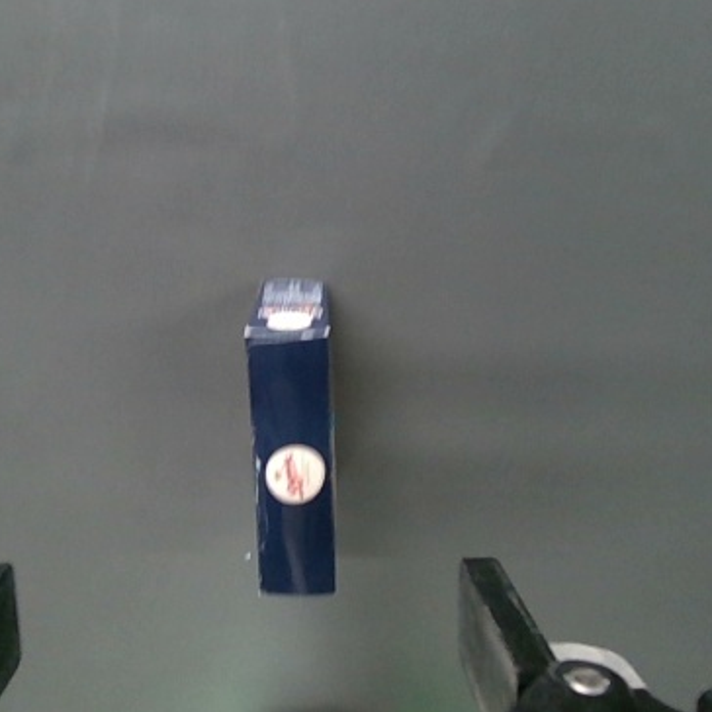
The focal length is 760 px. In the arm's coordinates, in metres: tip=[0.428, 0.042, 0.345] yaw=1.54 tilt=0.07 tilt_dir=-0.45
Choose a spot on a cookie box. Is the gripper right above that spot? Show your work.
Cookie box: pixel (296, 460)
Spot straight below the gripper: (280, 280)
Offset right in the image ≈ 0.010 m
Offset up in the image ≈ -0.078 m
Image right, in the arm's axes = (cos(yaw), sin(yaw)) = (cos(1.54), sin(1.54)) = (0.031, 1.000)
Image up, in the arm's axes = (-sin(yaw), cos(yaw)) = (-1.000, 0.031)
Move = offset right × image right + offset up × image up = 0.010 × (0.031, 1.000) + (-0.078) × (-1.000, 0.031) = (0.078, 0.008) m
New position = tip + move = (0.428, 0.042) + (0.078, 0.008) = (0.506, 0.050) m
Distance to move = √(0.078² + 0.008²) = 0.078 m
Lined up (within 0.02 m)? 0.078 ≥ 0.02, so no
